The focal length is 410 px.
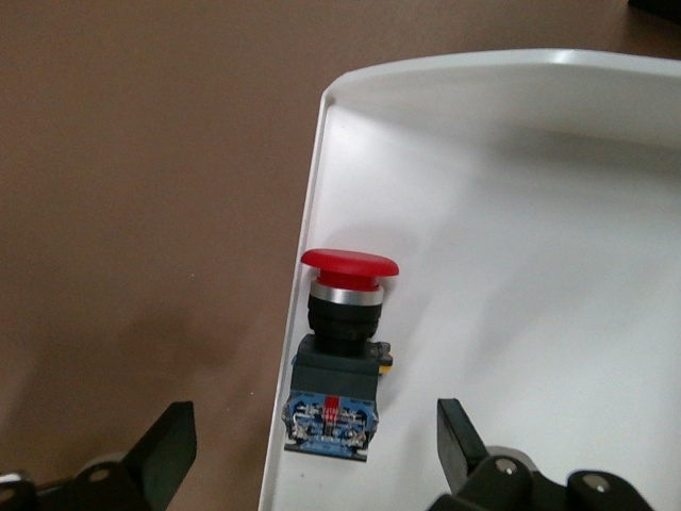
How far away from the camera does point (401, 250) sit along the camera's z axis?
0.723 feet

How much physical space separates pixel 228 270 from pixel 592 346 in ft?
0.859

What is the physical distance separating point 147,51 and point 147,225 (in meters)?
0.142

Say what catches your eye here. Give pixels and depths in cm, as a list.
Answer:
- button [337, 367]: 17.3 cm

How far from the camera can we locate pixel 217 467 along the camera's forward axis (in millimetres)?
353

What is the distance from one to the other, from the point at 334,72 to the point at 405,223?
17.2cm

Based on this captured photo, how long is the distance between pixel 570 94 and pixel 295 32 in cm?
24.8

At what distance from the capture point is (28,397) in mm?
359

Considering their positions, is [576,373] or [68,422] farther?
[68,422]

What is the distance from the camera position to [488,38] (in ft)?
1.044

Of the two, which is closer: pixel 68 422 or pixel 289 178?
pixel 289 178

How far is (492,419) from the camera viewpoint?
0.219m

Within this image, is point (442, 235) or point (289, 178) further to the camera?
point (289, 178)

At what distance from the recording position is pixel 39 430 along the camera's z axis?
360 millimetres

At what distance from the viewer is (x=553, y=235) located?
21.1 centimetres

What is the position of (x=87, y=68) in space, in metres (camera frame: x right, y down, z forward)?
(-0.211, -0.156, 0.337)

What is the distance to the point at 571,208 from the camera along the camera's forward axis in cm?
21.0

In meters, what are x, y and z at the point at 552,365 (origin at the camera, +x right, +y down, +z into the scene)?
(0.110, 0.057, 0.214)
